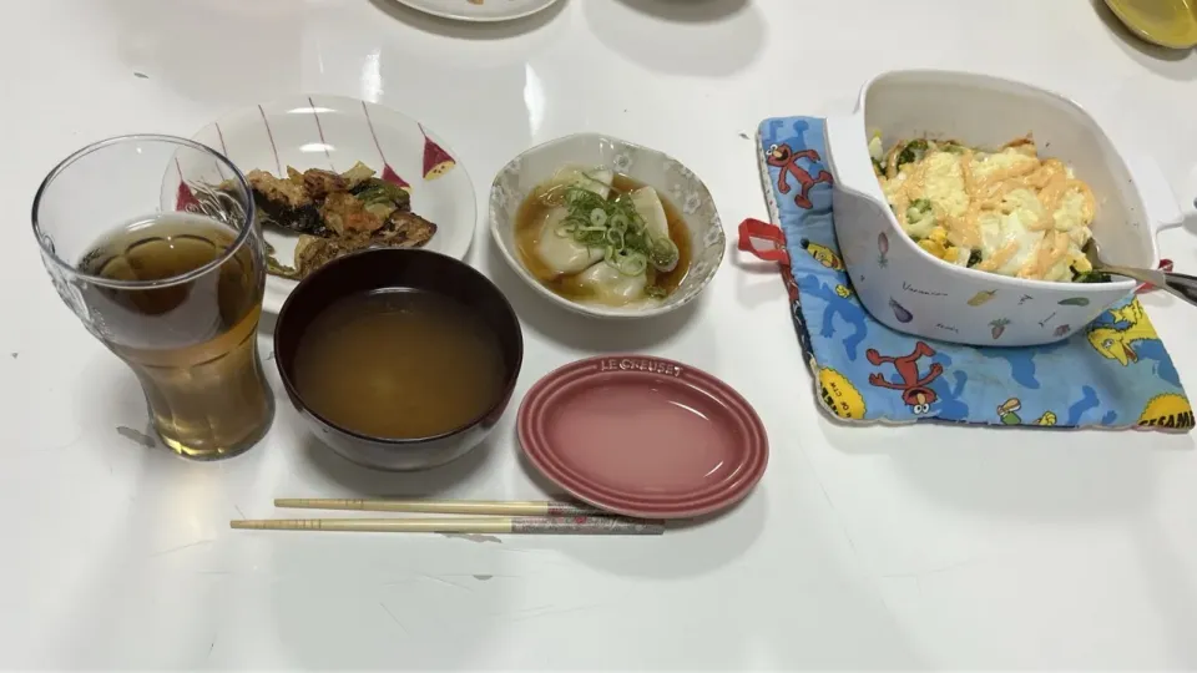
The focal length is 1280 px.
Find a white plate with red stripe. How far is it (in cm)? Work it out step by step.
Location: (339, 152)
Opposite edges: (200, 130), (471, 195)
Apparent size = √((471 − 200)² + (195 − 130)²) = 279 px
True size ≈ 15.9 cm
Distance = focal length × true size ÷ apparent size = 1280 × 15.9 ÷ 279 = 72.9 cm
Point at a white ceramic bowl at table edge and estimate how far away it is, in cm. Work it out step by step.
Location: (971, 291)
Opposite edges: (834, 176), (1156, 248)
Apparent size = √((1156 − 834)² + (248 − 176)²) = 330 px
True size ≈ 18.4 cm
Distance = focal length × true size ÷ apparent size = 1280 × 18.4 ÷ 330 = 71.4 cm
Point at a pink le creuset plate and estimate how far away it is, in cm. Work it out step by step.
Location: (642, 435)
Opposite edges: (520, 413), (767, 460)
Apparent size = √((767 − 520)² + (460 − 413)²) = 251 px
True size ≈ 12.8 cm
Distance = focal length × true size ÷ apparent size = 1280 × 12.8 ÷ 251 = 65.3 cm
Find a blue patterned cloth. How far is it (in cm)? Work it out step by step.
Location: (934, 368)
Opposite edges: (773, 222), (1188, 428)
Apparent size = √((1188 − 773)² + (428 − 222)²) = 463 px
True size ≈ 25.9 cm
Distance = focal length × true size ÷ apparent size = 1280 × 25.9 ÷ 463 = 71.6 cm
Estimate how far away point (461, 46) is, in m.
0.831
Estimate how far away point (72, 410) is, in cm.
62.7
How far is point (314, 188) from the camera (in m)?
0.698
